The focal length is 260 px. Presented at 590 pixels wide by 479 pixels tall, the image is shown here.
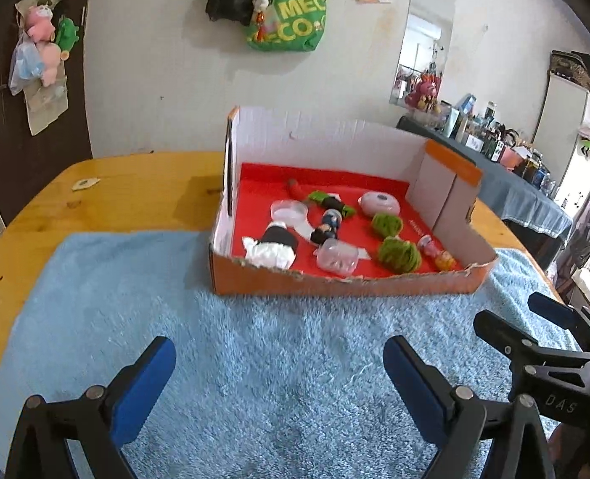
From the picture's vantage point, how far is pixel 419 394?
0.071 metres

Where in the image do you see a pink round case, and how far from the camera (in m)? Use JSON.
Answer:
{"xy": [379, 203], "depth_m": 0.307}

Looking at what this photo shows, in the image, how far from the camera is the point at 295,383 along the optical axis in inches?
5.72

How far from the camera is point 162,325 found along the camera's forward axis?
0.161 m

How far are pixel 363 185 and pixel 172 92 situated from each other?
4.077 ft

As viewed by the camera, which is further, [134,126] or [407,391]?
[134,126]

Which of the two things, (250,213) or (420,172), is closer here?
(250,213)

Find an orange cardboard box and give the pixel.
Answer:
(337, 287)

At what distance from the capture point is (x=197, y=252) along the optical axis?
8.82 inches

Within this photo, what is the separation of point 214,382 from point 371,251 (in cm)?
19.4

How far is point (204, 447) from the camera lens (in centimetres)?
10.3

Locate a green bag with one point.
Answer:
(291, 16)

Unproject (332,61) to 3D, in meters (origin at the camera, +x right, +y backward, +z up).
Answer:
(0.200, -1.070, 0.901)

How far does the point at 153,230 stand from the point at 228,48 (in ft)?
3.945

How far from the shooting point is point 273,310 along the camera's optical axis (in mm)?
189

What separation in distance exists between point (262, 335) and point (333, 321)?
2.18 inches

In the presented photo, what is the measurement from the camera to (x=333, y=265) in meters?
0.214

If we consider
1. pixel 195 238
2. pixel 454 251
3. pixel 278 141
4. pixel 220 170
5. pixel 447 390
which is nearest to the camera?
pixel 447 390

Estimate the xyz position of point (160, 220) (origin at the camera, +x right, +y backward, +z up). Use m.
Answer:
(-0.153, -0.266, 0.025)

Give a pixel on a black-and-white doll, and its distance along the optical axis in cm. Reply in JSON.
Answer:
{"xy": [276, 247], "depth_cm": 20.0}

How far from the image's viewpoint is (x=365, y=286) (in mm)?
193

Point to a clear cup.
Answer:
(337, 258)

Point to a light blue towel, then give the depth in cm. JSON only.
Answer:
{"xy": [262, 377], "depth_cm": 14.6}
